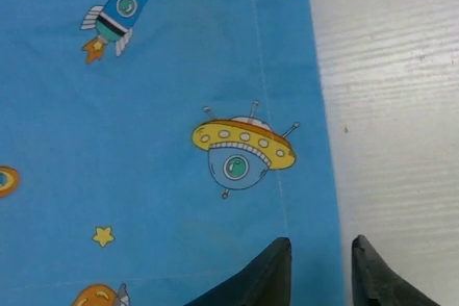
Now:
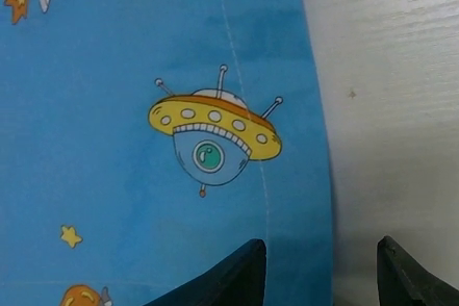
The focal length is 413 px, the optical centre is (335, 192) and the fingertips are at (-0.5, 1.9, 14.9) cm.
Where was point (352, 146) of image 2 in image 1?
[346, 162]
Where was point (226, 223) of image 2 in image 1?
[244, 219]
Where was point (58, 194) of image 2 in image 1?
[99, 199]
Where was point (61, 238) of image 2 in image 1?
[93, 239]
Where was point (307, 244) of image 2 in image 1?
[316, 233]
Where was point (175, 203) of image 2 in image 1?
[202, 204]
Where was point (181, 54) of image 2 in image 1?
[225, 90]
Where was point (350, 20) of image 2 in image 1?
[346, 83]
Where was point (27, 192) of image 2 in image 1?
[69, 197]
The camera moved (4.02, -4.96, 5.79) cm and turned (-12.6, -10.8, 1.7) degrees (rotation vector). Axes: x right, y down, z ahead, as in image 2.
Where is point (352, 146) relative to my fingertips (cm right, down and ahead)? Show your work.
Same point in image 1: (346, 162)
Lens distortion: small
Without the rotation = (346, 162) rotated by (12.6, 10.8, -1.7) degrees = (425, 64)
Disparity in y = 64 - 146 = -82 px
Pixels from centre = 64 - 192 = -128 px
Depth = (focal length * move down - pixels from centre * move ahead) / disparity = (413 * (-4.96) - (-128) * 5.79) / (-82) = (-2048.48 - (-741.12)) / (-82) = -1307.36 / (-82) = 15.9 cm
Right of the camera = (x - centre x) * depth / focal length = (352 - 335) * 15.9 / 413 = 0.7 cm
Down from the camera = (y - centre y) * depth / focal length = (146 - 192) * 15.9 / 413 = -1.8 cm
Offset = (right, down, depth) - fingertips = (0.7, -1.8, 15.9) - (-0.5, 1.9, 14.9) = (1.2, -3.7, 1.0) cm
Is that point where the fingertips would close? no
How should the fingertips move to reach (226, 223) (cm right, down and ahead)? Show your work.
Same point in image 1: (244, 219)
Lens distortion: small
Without the rotation = (244, 219) rotated by (12.6, 10.8, -1.7) degrees = (323, 129)
Disparity in x = 323 - 226 = 97 px
Pixels from centre = 323 - 335 = -12 px
Depth = (focal length * move right - pixels from centre * move ahead) / disparity = (413 * 4.02 - (-12) * 5.79) / 97 = (1660.26 - (-69.48)) / 97 = 1729.74 / 97 = 17.8 cm
Right of the camera = (x - centre x) * depth / focal length = (226 - 335) * 17.8 / 413 = -4.7 cm
Down from the camera = (y - centre y) * depth / focal length = (223 - 192) * 17.8 / 413 = 1.3 cm
Offset = (right, down, depth) - fingertips = (-4.7, 1.3, 17.8) - (-0.5, 1.9, 14.9) = (-4.2, -0.6, 2.9) cm
Is that point where the fingertips would close? no
